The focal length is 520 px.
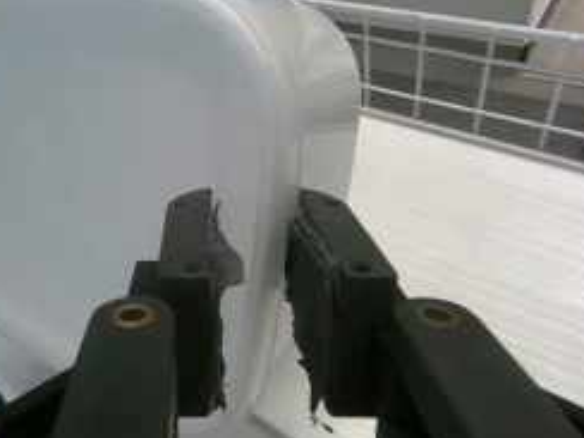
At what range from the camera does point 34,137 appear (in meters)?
0.138

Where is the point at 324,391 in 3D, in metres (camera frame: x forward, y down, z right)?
(0.080, 0.026, 0.004)

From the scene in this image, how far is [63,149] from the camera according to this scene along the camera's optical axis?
13.4cm

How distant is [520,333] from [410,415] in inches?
4.89

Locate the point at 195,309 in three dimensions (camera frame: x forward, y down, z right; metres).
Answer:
(0.071, 0.013, -0.014)

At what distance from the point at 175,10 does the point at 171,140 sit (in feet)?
0.088

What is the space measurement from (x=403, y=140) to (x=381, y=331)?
182mm

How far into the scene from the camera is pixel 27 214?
0.502 feet

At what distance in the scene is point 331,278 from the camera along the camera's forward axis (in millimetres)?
77

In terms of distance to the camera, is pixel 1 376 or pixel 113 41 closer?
pixel 113 41

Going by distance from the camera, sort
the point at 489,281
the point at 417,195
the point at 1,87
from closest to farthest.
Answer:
the point at 1,87, the point at 489,281, the point at 417,195

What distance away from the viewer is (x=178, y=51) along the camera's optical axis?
0.097 m

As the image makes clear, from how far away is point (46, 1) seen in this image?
0.366ft

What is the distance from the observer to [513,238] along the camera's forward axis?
204mm

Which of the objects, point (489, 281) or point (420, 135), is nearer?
point (489, 281)

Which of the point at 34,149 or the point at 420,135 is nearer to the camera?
the point at 34,149

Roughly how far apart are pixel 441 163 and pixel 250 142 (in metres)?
0.156

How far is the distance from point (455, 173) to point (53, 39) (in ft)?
0.552

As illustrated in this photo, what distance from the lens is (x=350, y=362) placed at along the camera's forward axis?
7.8 cm

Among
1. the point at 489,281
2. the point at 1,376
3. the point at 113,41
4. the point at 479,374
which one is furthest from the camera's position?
the point at 1,376

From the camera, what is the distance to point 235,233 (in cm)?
10.0

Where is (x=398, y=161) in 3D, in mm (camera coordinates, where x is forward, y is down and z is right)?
(236, -25, 45)

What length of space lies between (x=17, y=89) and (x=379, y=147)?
15.9 centimetres
